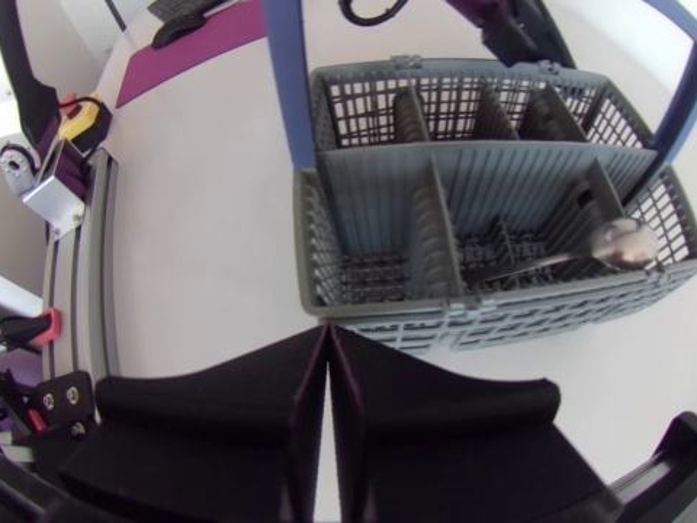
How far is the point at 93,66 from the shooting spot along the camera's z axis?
167.3 cm

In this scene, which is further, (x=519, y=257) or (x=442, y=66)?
(x=519, y=257)

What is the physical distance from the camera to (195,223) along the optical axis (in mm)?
283

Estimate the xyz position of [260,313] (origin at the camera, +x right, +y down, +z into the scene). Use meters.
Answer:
(-0.066, 0.039, 0.241)

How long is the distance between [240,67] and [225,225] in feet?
0.893

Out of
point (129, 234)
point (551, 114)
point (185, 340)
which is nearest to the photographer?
point (551, 114)

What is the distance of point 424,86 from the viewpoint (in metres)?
0.210

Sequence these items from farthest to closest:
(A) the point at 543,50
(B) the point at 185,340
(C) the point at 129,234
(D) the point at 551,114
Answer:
1. (C) the point at 129,234
2. (B) the point at 185,340
3. (D) the point at 551,114
4. (A) the point at 543,50

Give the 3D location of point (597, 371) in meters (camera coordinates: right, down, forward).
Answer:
(0.193, 0.087, 0.191)

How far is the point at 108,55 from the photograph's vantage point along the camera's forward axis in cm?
173.3

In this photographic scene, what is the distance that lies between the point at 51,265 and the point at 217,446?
0.353 meters

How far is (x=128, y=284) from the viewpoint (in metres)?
0.265

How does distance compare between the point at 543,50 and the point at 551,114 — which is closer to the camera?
the point at 543,50

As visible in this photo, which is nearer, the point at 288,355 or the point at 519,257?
the point at 288,355

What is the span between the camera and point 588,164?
0.553ft

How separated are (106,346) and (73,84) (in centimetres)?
241.6

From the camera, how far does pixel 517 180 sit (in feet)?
0.624

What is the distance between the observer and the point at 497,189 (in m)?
0.198

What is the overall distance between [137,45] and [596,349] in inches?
37.64

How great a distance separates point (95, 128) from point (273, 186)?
33.3 centimetres

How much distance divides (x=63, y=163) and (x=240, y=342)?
26.3 cm

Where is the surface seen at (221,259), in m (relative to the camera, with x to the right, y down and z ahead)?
(-0.107, -0.001, 0.264)

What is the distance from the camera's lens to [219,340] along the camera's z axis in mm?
235
